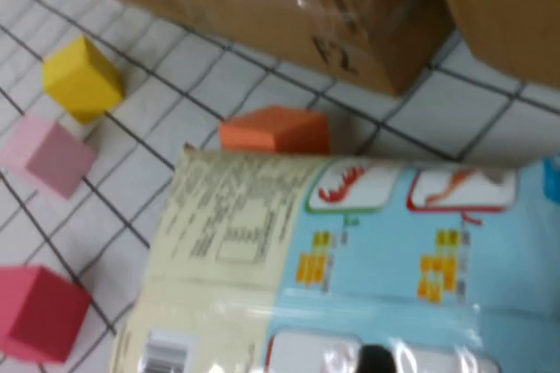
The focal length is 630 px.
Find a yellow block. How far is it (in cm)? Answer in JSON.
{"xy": [84, 75], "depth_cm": 38.2}
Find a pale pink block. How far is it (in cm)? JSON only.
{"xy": [47, 157], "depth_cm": 35.6}
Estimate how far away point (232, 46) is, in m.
0.368
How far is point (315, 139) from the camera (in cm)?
27.0
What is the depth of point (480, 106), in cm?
27.4
